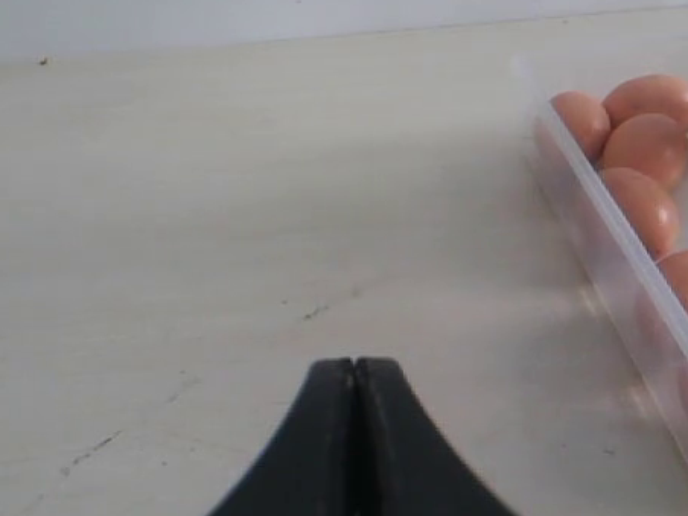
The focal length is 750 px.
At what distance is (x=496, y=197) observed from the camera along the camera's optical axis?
17.44 inches

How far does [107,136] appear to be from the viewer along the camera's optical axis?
541 mm

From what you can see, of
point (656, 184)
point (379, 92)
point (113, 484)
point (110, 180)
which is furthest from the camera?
point (379, 92)

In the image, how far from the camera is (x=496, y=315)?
0.365 metres

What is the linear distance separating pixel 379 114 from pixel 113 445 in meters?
0.308

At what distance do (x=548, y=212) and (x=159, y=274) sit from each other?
0.728ft

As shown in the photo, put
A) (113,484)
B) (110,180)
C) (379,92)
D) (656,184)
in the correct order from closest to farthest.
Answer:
(113,484) → (656,184) → (110,180) → (379,92)

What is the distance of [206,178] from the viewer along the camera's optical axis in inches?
19.09

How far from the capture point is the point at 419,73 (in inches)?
23.19

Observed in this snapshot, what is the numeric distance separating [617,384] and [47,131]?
16.93 inches

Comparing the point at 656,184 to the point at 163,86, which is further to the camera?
the point at 163,86

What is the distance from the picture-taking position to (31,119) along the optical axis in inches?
22.42

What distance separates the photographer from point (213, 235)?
43.4 centimetres

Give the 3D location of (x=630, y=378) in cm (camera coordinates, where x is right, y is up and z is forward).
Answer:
(12.4, -5.2, 32.9)

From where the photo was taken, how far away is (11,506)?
304 millimetres

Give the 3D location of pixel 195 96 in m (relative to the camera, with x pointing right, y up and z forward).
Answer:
(-0.117, 0.127, 0.585)

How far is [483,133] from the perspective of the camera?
507 millimetres

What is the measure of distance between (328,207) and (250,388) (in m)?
0.141

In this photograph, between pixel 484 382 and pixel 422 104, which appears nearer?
pixel 484 382

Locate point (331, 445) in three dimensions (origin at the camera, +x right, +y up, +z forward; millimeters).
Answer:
(-2, -22, 90)

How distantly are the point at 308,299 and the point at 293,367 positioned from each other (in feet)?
0.152

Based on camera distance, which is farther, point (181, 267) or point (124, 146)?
point (124, 146)

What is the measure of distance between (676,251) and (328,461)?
1.024 feet
